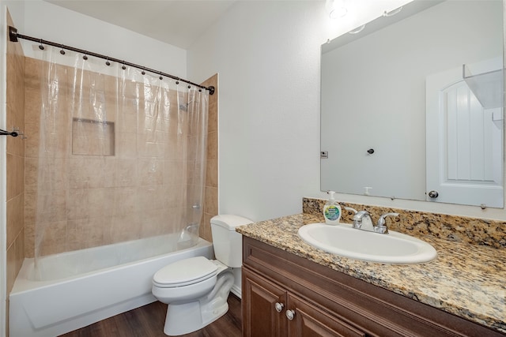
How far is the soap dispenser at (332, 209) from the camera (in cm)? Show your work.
Edges: (332, 191), (332, 224)
True size: about 16.8 cm
Size in pixels = 224 - 191 = 33 px
Focal length: about 220 px
Depth = focal length * true size / size in pixels = 220 * 16.8 / 33 = 112.0 cm
